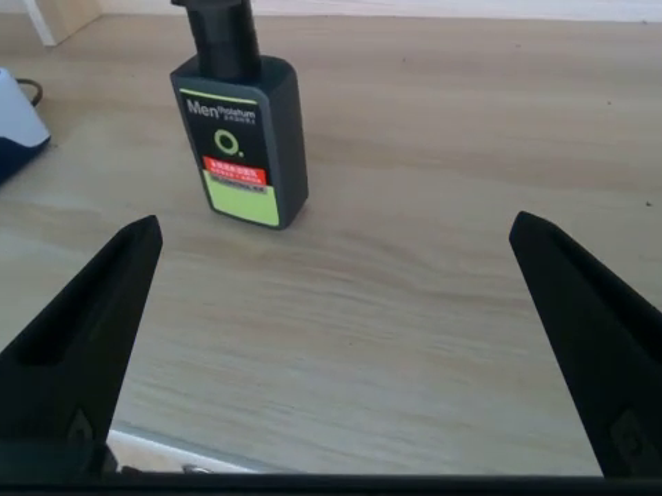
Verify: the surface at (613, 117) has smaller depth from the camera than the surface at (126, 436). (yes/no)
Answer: no
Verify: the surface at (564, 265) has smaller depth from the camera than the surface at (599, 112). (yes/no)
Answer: yes
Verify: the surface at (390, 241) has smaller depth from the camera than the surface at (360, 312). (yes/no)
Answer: no
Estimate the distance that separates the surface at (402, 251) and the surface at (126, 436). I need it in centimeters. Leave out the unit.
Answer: 18.4
